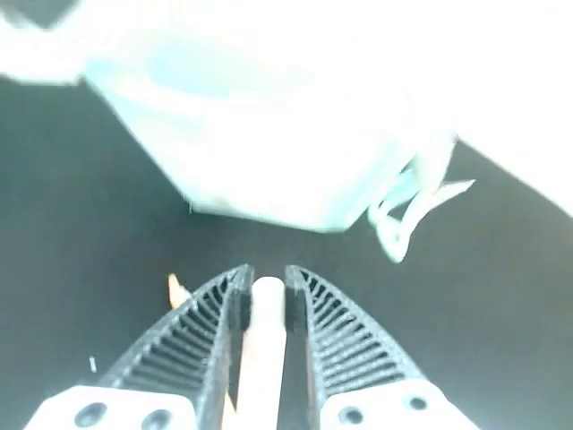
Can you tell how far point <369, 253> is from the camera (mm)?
Somewhere near 351 millimeters.
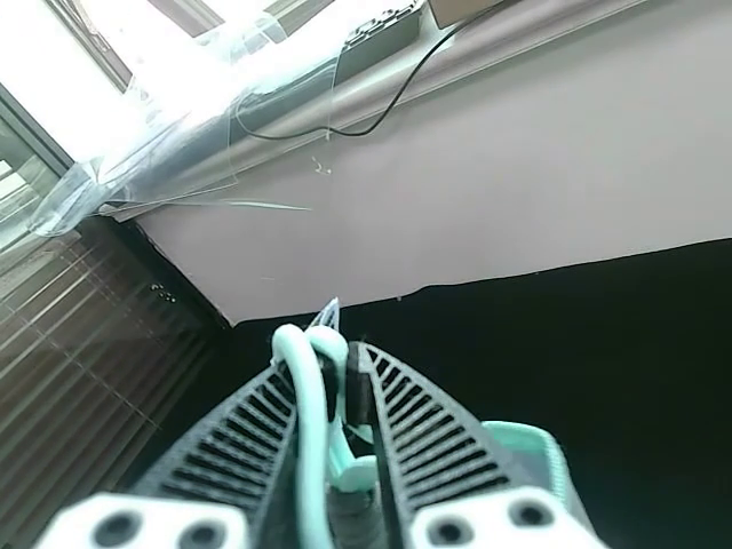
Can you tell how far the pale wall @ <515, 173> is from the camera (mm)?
Somewhere near 494 millimeters.
